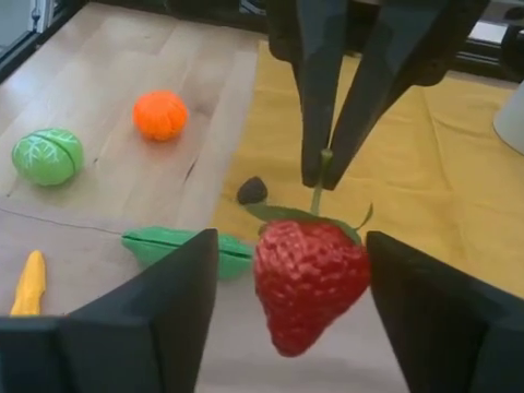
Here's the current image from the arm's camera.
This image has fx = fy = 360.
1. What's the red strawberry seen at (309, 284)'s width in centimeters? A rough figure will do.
3 centimetres
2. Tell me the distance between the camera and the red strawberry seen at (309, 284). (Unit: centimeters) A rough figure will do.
9 centimetres
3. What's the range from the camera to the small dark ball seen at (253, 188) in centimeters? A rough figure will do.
31 centimetres
